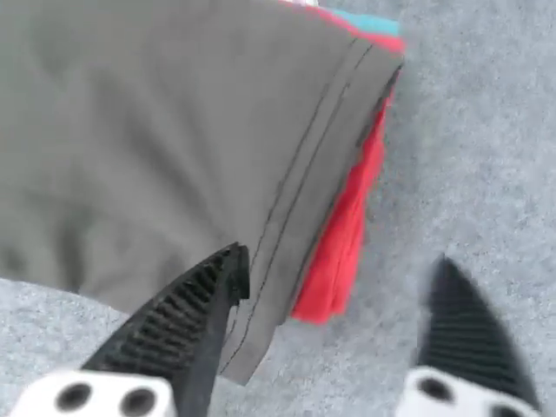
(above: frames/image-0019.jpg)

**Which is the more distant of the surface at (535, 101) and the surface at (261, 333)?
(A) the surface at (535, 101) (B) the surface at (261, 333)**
A

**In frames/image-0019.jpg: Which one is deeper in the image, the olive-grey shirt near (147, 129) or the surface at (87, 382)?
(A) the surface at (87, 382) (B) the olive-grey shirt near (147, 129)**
B

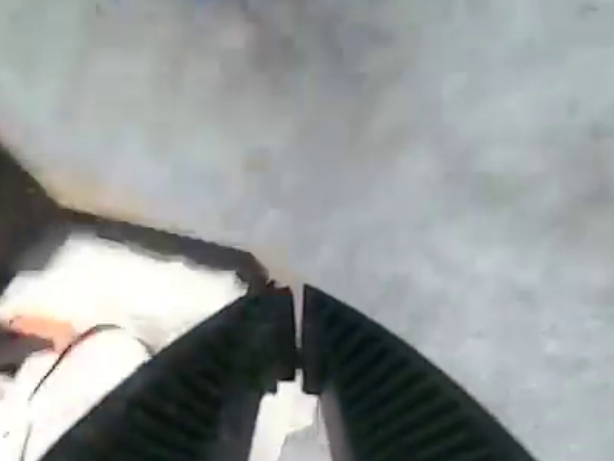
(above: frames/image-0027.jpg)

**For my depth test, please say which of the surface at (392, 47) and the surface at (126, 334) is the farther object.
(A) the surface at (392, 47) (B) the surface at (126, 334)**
B

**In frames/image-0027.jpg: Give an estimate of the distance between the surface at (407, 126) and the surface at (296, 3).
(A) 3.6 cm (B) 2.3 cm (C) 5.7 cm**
A

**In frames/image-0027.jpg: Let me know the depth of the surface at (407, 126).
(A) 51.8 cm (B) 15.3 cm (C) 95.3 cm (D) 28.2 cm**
B

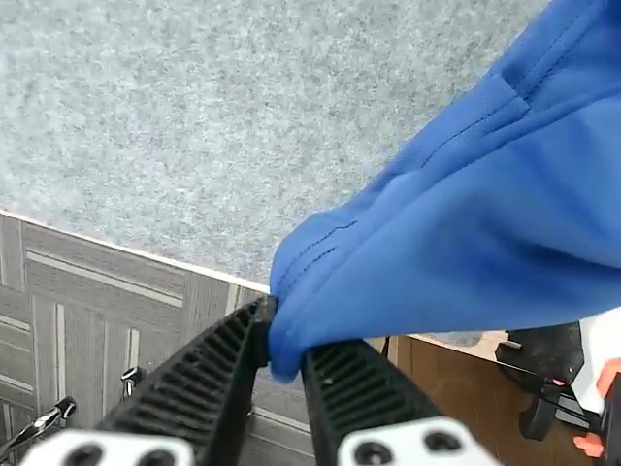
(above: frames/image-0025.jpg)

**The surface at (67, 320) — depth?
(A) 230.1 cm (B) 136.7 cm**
B

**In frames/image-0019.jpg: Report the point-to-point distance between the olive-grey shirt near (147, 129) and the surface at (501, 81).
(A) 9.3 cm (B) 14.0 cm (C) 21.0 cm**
C

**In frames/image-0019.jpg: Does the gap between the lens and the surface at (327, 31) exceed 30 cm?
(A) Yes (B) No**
B

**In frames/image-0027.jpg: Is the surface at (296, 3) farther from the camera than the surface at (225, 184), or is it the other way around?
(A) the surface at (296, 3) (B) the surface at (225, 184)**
B

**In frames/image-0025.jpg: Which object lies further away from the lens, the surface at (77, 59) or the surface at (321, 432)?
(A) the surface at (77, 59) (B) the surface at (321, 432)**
A

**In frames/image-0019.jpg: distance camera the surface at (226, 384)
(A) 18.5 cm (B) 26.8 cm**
B

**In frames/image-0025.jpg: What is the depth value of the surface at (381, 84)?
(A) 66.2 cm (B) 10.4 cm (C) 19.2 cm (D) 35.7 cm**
C

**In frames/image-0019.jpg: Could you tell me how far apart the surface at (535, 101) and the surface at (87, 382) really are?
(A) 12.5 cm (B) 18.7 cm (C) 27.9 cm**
C

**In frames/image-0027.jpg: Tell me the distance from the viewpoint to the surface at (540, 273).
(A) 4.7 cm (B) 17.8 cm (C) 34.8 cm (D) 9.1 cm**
B

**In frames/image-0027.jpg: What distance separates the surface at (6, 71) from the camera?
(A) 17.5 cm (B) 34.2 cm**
A

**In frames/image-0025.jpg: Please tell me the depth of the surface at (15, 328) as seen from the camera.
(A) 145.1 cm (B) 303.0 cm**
A

